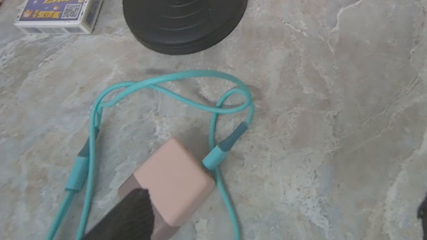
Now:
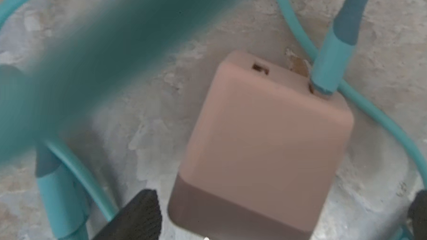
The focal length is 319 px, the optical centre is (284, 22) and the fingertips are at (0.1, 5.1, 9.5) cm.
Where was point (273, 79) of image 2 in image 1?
[187, 154]
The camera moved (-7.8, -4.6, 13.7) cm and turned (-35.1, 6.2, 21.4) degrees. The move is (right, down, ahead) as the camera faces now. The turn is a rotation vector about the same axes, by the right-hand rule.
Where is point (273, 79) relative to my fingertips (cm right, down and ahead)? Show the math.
Same point in image 1: (187, 154)
Lens distortion: small, but non-square pixels can throw off triangulation
Estimated depth ≈ 8.6 cm
Right of the camera = (x − centre x) × depth / focal length = (273 − 284) × 8.6 / 319 = -0.3 cm
Down from the camera = (y − centre y) × depth / focal length = (79 − 22) × 8.6 / 319 = 1.5 cm
Offset = (right, down, depth) − fingertips = (-0.3, 1.5, 8.6) − (0.1, 5.1, 9.5) = (-0.4, -3.6, -0.9) cm
Between the fingers? no
